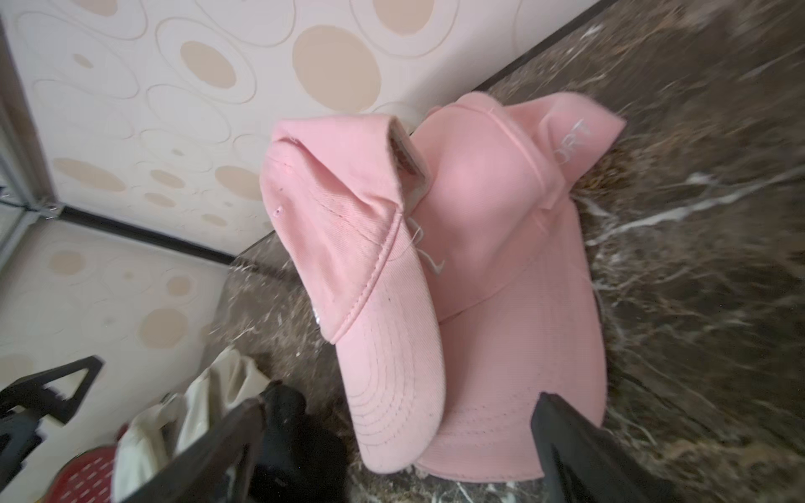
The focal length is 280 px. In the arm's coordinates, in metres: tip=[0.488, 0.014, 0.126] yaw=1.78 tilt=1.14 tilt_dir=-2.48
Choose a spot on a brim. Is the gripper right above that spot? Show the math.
Brim: at (390, 346)
Where the gripper would land: (496, 412)
Error right in the image: about -0.042 m
Error up in the image: about 0.028 m
Image right, in the arm's axes = (cos(yaw), sin(yaw)) = (cos(1.78), sin(1.78)) = (-0.208, 0.978)
Image up, in the arm's axes = (-sin(yaw), cos(yaw)) = (-0.978, -0.208)
Move = error right * image right + error up * image up = -0.042 * (-0.208, 0.978) + 0.028 * (-0.978, -0.208) = (-0.019, -0.047) m
Target = tip + move = (0.488, 0.014) + (-0.019, -0.047) = (0.469, -0.033) m
Length of the move = sqrt((-0.019)^2 + (-0.047)^2) = 0.051 m
Lined up (within 0.02 m)? 0.051 >= 0.02, so no
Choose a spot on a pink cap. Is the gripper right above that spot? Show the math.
Pink cap: at (345, 175)
Where the gripper would land: (496, 412)
Error right in the image: about -0.025 m
Error up in the image: about 0.099 m
Image right, in the arm's axes = (cos(yaw), sin(yaw)) = (cos(1.78), sin(1.78)) = (-0.208, 0.978)
Image up, in the arm's axes = (-sin(yaw), cos(yaw)) = (-0.978, -0.208)
Move = error right * image right + error up * image up = -0.025 * (-0.208, 0.978) + 0.099 * (-0.978, -0.208) = (-0.092, -0.045) m
Target = tip + move = (0.488, 0.014) + (-0.092, -0.045) = (0.396, -0.031) m
Length of the move = sqrt((-0.092)^2 + (-0.045)^2) = 0.102 m
Lined up (within 0.02 m)? 0.102 >= 0.02, so no
